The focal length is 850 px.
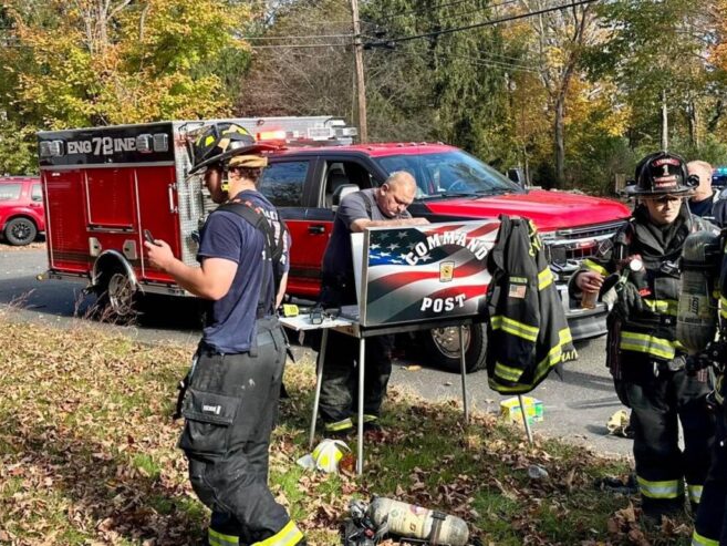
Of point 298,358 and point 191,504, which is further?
point 298,358

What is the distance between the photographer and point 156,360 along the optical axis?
817cm

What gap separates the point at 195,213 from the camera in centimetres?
1011

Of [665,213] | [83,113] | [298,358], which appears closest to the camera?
[665,213]

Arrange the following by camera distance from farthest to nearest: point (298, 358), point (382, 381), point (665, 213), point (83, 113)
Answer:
point (83, 113) > point (298, 358) > point (382, 381) > point (665, 213)

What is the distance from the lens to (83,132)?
11154 mm

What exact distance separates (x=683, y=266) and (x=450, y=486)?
2088 millimetres

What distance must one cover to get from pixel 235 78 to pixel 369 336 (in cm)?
3236

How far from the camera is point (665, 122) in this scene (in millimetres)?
32651

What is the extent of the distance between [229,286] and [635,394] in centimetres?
204

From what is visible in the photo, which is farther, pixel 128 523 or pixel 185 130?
pixel 185 130

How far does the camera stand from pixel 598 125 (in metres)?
35.6

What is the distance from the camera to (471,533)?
14.0ft

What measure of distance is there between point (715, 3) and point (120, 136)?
662 inches

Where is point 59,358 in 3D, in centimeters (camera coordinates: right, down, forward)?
(-290, 81, 819)

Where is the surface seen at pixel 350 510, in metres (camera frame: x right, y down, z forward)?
(-0.07, 1.22, 4.39)

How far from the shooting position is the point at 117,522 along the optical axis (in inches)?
179

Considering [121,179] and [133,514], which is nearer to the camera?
[133,514]

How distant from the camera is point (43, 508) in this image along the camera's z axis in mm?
4700

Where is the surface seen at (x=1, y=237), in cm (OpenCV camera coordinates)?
(-1055, -103, 2506)

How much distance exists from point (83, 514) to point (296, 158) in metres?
5.28

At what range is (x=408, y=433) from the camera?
5.82 m

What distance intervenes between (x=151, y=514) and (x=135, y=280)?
6360mm
